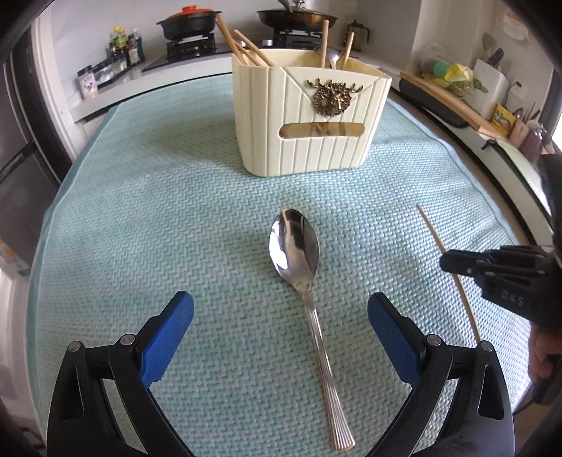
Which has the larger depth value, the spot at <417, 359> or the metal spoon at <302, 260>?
metal spoon at <302, 260>
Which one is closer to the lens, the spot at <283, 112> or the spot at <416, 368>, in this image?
spot at <416, 368>
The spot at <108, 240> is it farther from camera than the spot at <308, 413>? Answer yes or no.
Yes
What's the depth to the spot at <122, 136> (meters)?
0.307
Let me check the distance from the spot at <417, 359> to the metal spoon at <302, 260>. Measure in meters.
0.121
